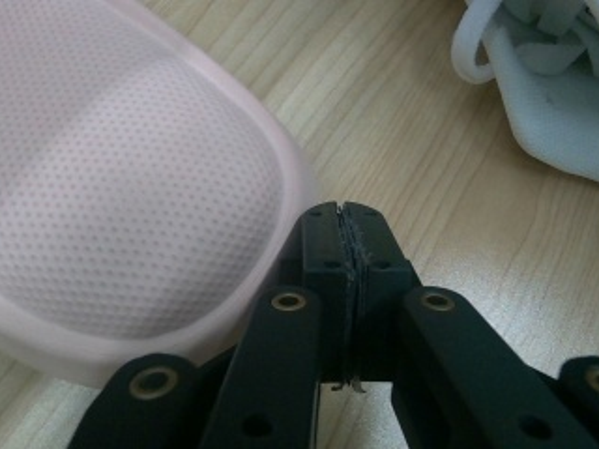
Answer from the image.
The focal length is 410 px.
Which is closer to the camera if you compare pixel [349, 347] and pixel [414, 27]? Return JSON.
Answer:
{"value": "pixel [349, 347]"}
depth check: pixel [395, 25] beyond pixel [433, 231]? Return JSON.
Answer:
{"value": true}
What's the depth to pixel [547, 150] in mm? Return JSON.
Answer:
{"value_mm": 112}
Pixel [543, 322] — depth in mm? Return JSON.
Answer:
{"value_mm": 113}
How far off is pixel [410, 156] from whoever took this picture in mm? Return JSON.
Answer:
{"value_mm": 131}
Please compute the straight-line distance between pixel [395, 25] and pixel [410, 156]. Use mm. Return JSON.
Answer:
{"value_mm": 56}
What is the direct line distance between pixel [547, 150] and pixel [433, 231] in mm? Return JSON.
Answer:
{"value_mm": 38}
